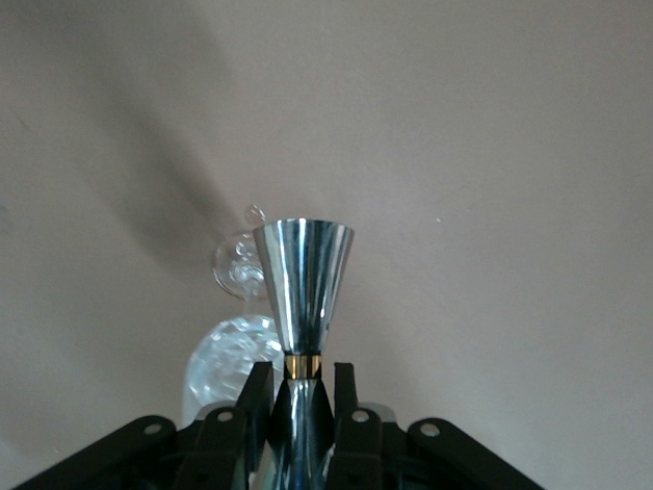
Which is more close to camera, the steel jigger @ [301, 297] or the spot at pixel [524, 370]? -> the steel jigger @ [301, 297]
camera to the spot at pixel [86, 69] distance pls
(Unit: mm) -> ~277 mm
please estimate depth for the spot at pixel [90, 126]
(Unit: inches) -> ~11.6 in
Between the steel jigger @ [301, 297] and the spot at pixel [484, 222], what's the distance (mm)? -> ~295 mm
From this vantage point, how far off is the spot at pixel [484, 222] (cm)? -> ~38.5 cm
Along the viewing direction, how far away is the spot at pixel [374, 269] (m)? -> ~0.391 m
